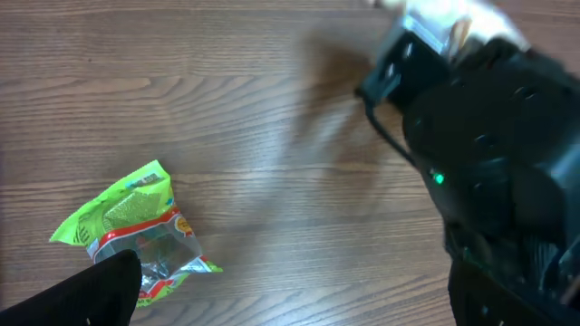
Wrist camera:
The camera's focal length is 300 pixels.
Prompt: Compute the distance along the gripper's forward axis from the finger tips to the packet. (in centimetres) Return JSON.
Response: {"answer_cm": 18.3}

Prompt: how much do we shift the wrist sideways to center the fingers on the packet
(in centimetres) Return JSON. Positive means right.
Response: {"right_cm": -16.9}

